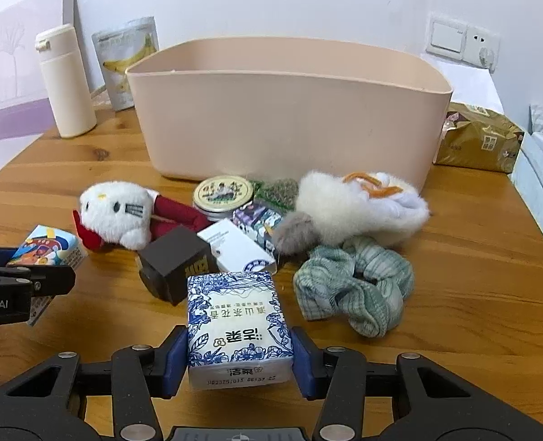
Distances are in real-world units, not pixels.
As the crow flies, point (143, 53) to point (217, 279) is 52.1 cm.
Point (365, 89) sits 22.7 cm from the camera.
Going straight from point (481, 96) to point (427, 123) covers 24.9 cm.
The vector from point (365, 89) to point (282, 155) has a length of 9.0 cm.
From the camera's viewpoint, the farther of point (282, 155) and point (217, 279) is point (282, 155).
